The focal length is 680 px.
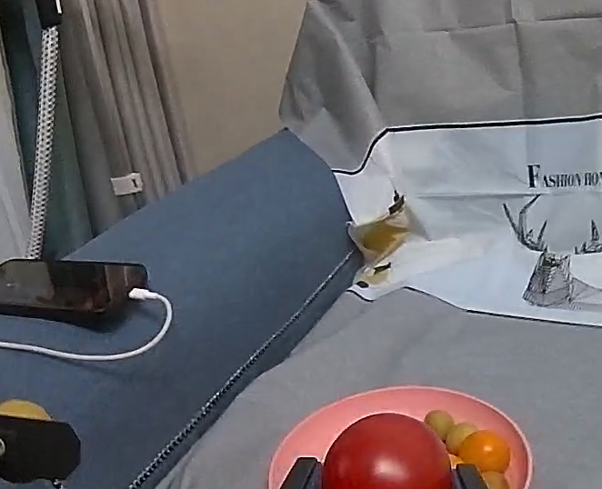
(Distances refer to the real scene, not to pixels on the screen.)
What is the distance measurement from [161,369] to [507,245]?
1.565 feet

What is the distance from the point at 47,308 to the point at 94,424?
0.344 ft

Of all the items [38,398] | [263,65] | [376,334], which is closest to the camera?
[38,398]

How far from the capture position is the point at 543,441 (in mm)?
512

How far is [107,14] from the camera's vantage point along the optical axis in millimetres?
1114

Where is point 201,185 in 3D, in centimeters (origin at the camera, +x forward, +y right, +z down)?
(77.6, -11.5, -6.8)

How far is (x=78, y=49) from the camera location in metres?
0.972

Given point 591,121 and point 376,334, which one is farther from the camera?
point 591,121

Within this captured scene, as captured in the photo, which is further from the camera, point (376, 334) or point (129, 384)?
point (376, 334)

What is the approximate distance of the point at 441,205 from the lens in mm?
870

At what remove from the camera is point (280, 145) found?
88.6 centimetres

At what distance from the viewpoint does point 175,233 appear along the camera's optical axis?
0.662 metres

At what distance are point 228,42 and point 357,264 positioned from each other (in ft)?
1.864

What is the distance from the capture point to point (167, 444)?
53.3 centimetres

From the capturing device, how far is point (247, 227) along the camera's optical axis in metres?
0.700

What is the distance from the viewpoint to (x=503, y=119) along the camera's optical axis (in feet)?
2.651

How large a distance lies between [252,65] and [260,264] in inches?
24.59

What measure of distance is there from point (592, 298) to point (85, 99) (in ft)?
2.621

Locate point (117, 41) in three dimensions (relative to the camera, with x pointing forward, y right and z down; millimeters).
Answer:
(1140, -328, -361)

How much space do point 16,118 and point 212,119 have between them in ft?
1.240

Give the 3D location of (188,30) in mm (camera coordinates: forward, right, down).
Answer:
(1241, -219, -407)

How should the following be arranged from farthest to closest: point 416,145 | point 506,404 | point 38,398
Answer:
point 416,145, point 506,404, point 38,398

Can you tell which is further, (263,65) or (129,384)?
(263,65)
